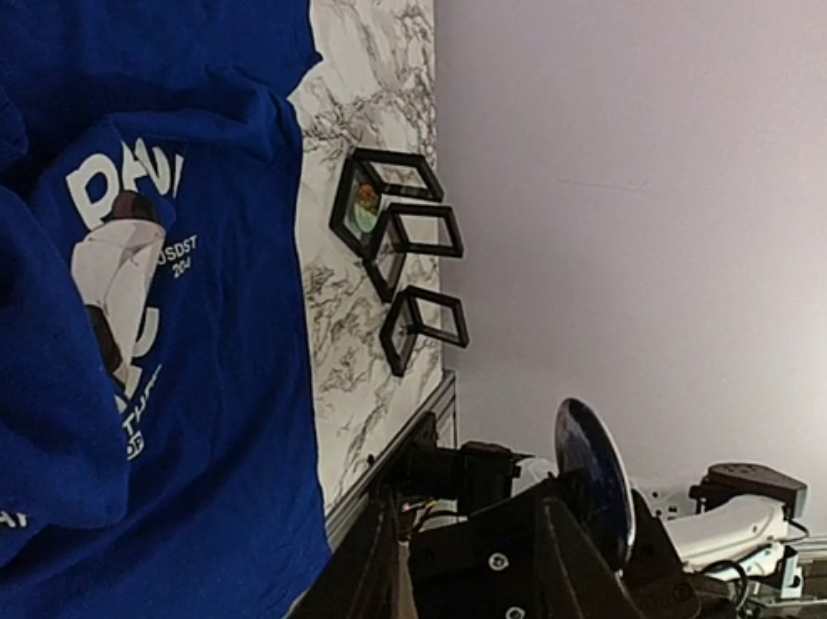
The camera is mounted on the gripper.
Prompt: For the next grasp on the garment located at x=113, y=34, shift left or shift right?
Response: Left.

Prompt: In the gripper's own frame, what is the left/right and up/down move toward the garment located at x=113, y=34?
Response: Left 175 mm, then up 79 mm.

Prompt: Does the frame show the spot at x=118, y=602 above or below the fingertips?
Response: Below.

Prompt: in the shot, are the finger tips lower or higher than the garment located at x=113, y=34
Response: Lower.

